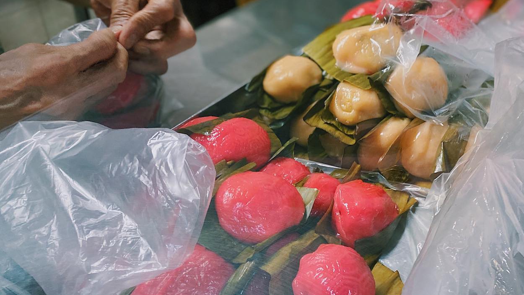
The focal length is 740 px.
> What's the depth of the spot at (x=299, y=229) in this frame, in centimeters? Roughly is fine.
82 centimeters
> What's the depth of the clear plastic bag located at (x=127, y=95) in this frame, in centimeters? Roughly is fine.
93 centimeters
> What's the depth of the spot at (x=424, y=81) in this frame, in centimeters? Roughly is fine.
90 centimeters
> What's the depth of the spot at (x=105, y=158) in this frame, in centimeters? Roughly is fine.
83 centimeters
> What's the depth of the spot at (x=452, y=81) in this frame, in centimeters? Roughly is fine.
92 centimeters
